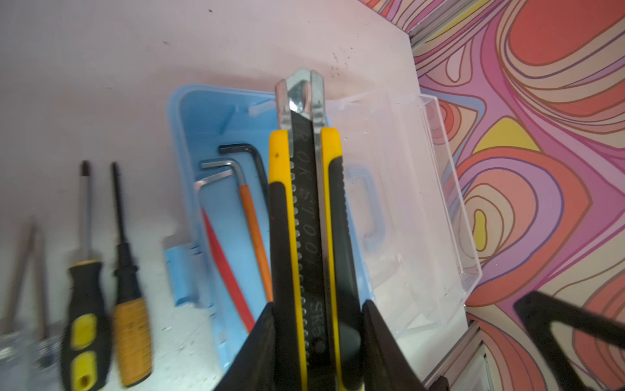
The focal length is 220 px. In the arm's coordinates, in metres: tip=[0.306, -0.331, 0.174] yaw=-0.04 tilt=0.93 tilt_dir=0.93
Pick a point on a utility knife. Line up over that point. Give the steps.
Utility knife: at (306, 220)
Spot straight below the gripper: (312, 318)
Offset right in the image ≈ -0.013 m
Offset up in the image ≈ 0.036 m
Image right, in the arm's axes = (cos(yaw), sin(yaw)) = (cos(-0.04), sin(-0.04)) = (0.999, -0.040)
Image up, in the arm's axes = (-sin(yaw), cos(yaw)) = (0.040, 0.999)
Move = offset right × image right + offset up × image up = -0.013 × (0.999, -0.040) + 0.036 × (0.040, 0.999) = (-0.012, 0.036) m
Target = tip + move = (0.306, -0.331) + (-0.012, 0.036) = (0.294, -0.295) m
Distance to move = √((-0.012)² + 0.036²) = 0.038 m
Already lined up (within 0.02 m)? 0.038 ≥ 0.02, so no
